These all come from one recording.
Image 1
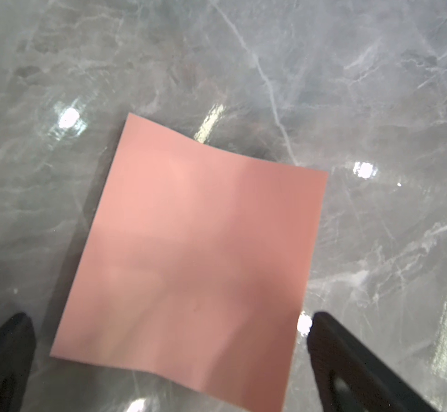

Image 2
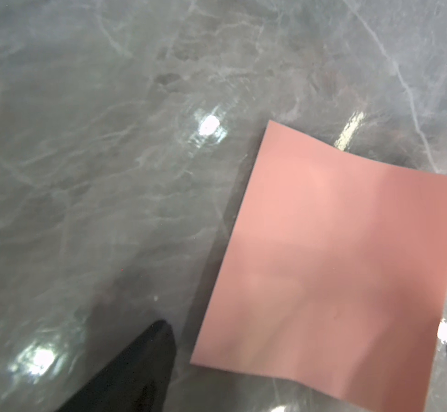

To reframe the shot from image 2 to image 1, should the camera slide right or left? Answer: Right.
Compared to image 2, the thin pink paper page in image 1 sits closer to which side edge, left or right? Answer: Left.
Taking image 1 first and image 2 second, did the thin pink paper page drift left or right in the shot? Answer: Right.
